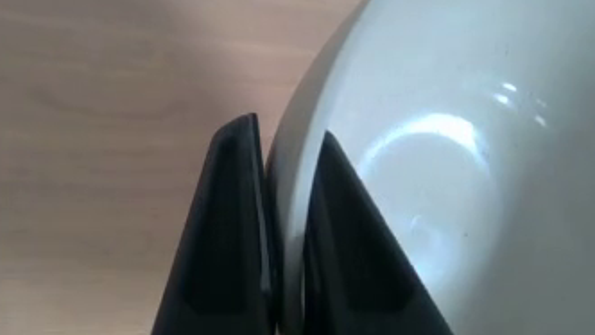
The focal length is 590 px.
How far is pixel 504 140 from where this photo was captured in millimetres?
169

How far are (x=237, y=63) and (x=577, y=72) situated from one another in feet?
0.422

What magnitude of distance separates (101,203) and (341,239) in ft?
0.417

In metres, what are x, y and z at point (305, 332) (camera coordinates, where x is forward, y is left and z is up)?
(0.085, -0.001, -0.024)

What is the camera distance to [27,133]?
18.2 centimetres

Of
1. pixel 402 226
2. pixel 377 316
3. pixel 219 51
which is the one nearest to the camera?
pixel 377 316

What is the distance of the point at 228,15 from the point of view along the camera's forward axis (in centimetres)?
25.0

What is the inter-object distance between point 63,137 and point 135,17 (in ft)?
0.202

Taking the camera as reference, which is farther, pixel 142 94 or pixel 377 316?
pixel 142 94

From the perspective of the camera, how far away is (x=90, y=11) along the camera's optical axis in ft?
0.699

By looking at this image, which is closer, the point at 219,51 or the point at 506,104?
the point at 506,104

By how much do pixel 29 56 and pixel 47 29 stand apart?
0.014 m

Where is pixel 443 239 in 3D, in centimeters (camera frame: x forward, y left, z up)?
(16.6, -3.9, -2.0)

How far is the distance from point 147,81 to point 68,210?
5.9 centimetres

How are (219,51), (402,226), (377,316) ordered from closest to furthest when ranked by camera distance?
(377,316)
(402,226)
(219,51)

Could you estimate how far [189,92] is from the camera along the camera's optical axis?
8.78 inches

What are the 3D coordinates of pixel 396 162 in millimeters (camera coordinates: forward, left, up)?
(158, -26, 1)

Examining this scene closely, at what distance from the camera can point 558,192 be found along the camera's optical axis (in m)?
0.172

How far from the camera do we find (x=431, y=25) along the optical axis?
142mm

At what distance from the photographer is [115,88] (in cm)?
20.6

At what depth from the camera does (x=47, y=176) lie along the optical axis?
0.594ft

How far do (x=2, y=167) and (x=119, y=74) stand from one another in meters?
0.056
